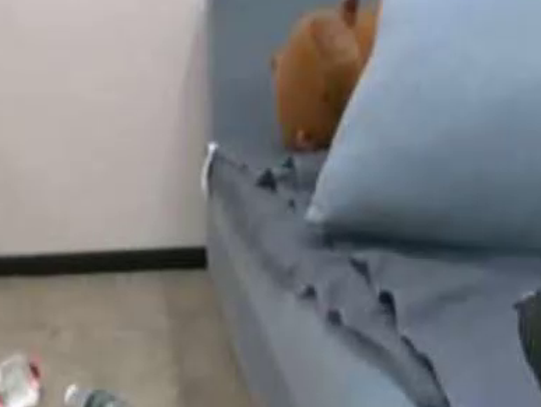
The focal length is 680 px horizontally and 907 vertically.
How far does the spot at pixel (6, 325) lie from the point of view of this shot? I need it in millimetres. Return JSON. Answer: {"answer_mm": 1493}
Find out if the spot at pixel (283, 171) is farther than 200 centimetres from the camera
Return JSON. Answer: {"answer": false}
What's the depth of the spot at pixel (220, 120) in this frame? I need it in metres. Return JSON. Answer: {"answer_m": 1.733}
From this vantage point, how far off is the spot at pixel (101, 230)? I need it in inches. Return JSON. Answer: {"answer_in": 72.3}
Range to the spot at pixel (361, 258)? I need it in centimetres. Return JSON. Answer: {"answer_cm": 74.6}
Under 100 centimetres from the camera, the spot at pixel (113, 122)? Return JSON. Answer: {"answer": false}
